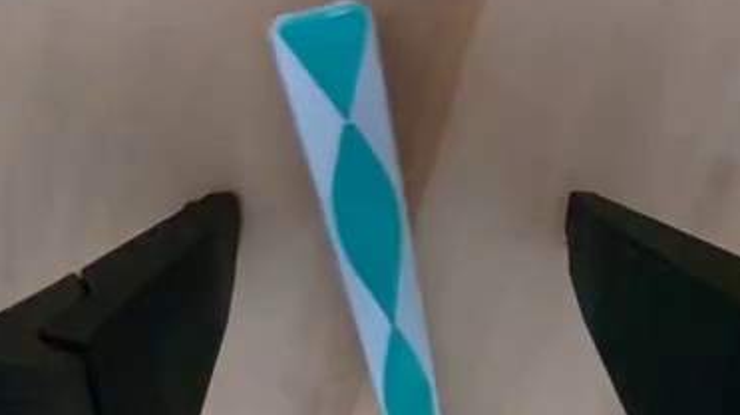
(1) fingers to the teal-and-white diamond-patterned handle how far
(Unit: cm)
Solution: 3.7
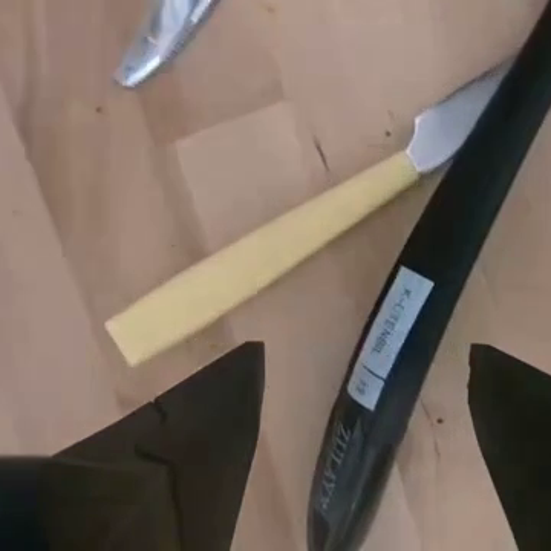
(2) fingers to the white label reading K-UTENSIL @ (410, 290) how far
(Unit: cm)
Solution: 3.1
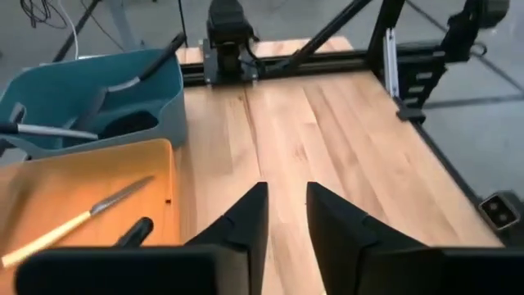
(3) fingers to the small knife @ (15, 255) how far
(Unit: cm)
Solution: 44.6
